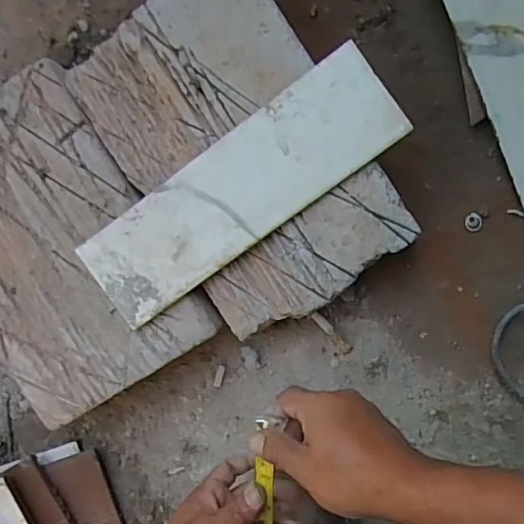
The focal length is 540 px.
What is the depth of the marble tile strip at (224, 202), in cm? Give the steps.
Opposite edges: (103, 289), (381, 81)
Physical size ≈ 30.5 cm
Size in the image = √((381 − 103)² + (289 − 81)²) = 347 px
Distance from the camera = focal length × physical size / size in the image = 540 × 30.5 / 347 = 47.5 cm
